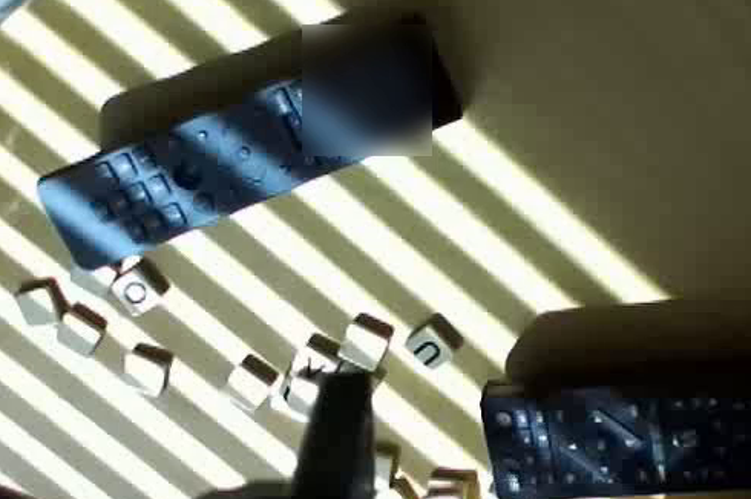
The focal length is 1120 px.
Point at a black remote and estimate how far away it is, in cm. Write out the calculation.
Location: (731, 421)
Opposite edges: (671, 366), (678, 492)
Size in the image = sqrt((678 - 671)**2 + (492 - 366)**2) = 126 px
Real size ~ 5.4 cm
Depth = focal length * real size / size in the image = 1120 * 5.4 / 126 = 48.0 cm
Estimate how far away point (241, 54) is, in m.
0.47
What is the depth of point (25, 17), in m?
0.48
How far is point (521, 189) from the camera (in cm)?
47.3
